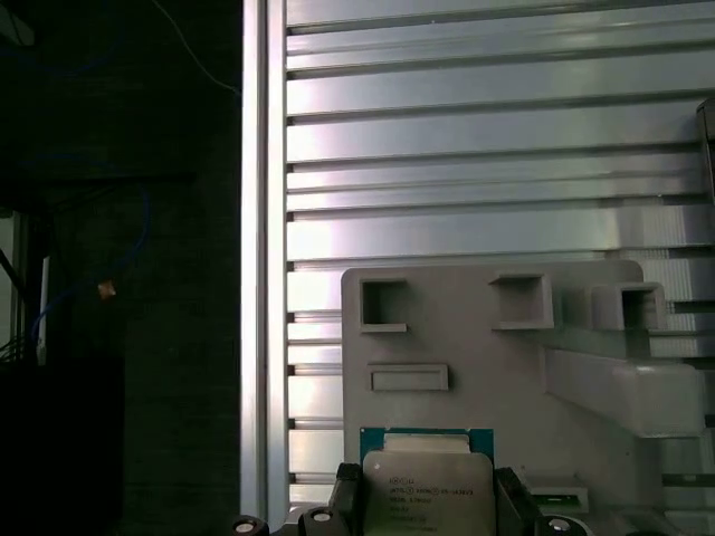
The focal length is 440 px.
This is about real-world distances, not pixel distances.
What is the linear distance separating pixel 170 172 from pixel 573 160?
1.23m

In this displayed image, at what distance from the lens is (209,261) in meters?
1.27

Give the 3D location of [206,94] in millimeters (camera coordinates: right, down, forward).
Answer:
(-454, -543, 1322)

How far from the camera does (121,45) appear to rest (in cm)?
135.9

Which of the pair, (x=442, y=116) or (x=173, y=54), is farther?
(x=173, y=54)

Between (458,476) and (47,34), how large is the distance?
5.920 feet

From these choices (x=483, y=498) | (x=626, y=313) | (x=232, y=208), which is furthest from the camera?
(x=232, y=208)

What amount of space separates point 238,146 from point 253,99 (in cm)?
97.6

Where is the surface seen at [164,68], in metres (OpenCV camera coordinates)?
(-0.588, -0.630, 1.339)

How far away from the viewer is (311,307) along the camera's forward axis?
14.13 inches

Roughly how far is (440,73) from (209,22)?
1.26 meters

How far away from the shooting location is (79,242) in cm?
130.3

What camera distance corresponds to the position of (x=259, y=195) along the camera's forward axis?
0.37 m

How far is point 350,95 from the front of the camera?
0.37m

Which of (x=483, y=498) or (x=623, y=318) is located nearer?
(x=483, y=498)

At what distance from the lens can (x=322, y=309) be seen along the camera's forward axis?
14.10 inches

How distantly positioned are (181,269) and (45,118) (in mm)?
664

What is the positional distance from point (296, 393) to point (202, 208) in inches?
41.76

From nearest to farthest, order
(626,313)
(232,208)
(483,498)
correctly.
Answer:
(483,498) → (626,313) → (232,208)

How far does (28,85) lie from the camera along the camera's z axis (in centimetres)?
137.6

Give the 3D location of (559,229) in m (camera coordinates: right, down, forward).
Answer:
(0.155, -0.035, 0.339)

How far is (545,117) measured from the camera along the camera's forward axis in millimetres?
349
